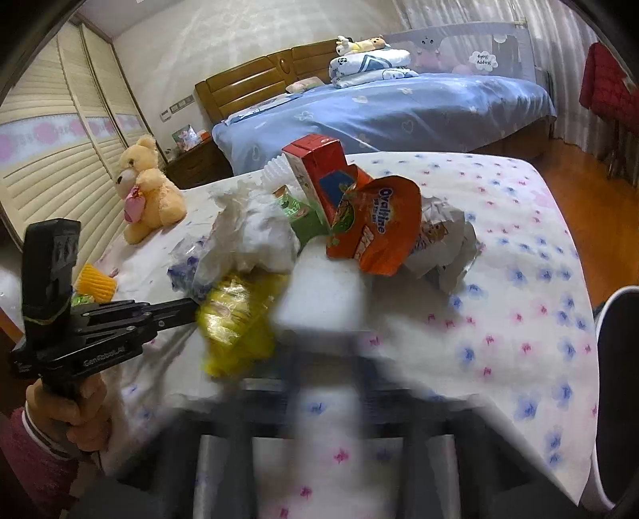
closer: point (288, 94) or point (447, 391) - Point (447, 391).
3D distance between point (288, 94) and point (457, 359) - 2410 millimetres.
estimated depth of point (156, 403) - 144 millimetres.
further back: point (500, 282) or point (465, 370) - Point (500, 282).
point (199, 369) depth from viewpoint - 158 millimetres.
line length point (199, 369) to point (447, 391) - 166 millimetres.
